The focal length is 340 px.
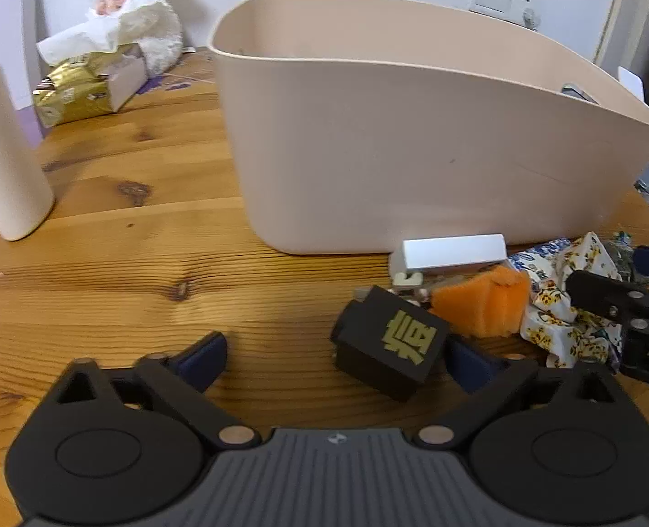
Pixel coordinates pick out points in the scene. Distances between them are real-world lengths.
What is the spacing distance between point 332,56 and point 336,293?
0.21 m

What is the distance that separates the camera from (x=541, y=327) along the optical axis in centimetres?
13.9

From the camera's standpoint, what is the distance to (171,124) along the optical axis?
0.960 ft

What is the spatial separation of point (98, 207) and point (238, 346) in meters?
0.17

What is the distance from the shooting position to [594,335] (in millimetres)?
133

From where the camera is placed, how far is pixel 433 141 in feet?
0.40

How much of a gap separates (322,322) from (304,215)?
0.177ft

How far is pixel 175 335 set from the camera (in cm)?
16.1

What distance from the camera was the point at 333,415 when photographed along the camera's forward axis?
5.55 inches

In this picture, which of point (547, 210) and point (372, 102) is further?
point (547, 210)

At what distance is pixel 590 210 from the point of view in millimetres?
173

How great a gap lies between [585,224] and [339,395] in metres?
0.20

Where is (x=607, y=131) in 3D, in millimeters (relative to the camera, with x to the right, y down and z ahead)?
(140, -65, 115)

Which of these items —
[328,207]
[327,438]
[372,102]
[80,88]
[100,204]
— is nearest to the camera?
[327,438]

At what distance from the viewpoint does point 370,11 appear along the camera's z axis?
0.23m

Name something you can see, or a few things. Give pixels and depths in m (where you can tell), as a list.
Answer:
- floral cloth (560, 317): 0.142 m
- gold tissue pack (73, 90): 0.283 m
- white bottle (4, 154)
- plush lamb (141, 8): 0.298 m
- wooden table (132, 276): 0.182 m
- gold character (391, 345): 0.129 m

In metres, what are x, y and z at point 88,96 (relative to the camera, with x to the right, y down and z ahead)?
(-0.281, -0.192, 0.290)

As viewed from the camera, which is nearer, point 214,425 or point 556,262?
point 214,425
